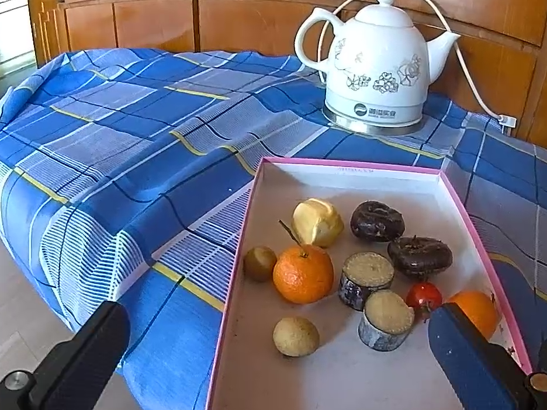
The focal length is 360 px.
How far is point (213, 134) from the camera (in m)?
0.450
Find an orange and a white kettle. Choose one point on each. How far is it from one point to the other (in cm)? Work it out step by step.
Orange: pixel (302, 274), depth ≈ 22.8 cm
White kettle: pixel (380, 66), depth ≈ 42.2 cm
Offset across the image ≈ 24.5 cm
Depth offset = 42.2 - 22.8 = 19.4 cm
Straight-line distance = √(offset across the image² + depth offset²) = √(24.5² + 19.4²) = 31.3 cm
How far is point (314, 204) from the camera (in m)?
0.294
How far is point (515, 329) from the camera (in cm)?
18.6
